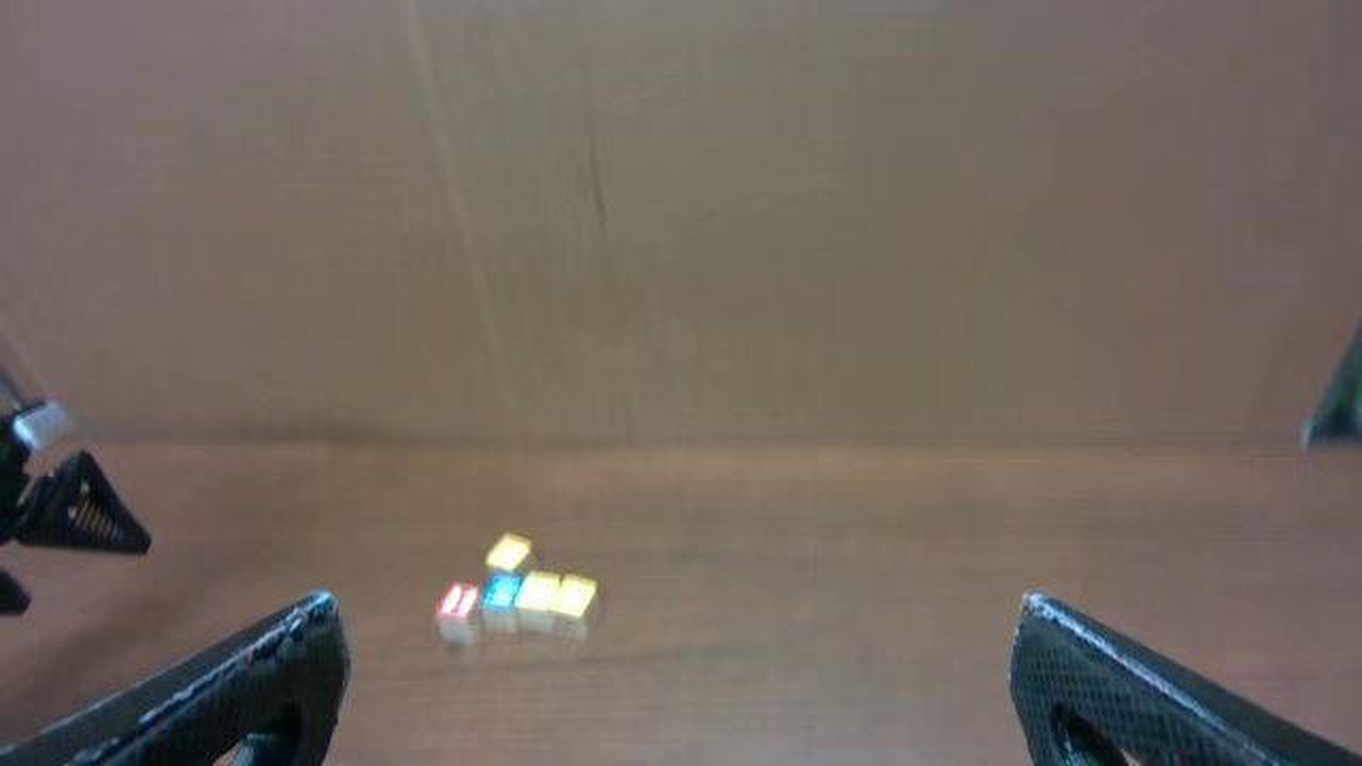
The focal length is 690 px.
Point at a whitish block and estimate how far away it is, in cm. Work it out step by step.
Position in the image: (456, 615)
Edge pixels: (457, 584), (457, 643)
Size in the image = 643 - 584 = 59 px
Physical size ≈ 4.8 cm
Distance = focal length · physical size / size in the image = 690 · 4.8 / 59 = 56.1 cm
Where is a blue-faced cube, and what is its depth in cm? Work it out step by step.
Position in the image: (503, 586)
Edge pixels: (499, 631), (502, 575)
Size in the image = √((502 - 499)² + (631 - 575)²) = 56 px
Physical size ≈ 4.5 cm
Distance = focal length · physical size / size in the image = 690 · 4.5 / 56 = 55.4 cm
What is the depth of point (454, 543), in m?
0.675
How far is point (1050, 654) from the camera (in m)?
0.085
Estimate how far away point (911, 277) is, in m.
0.637
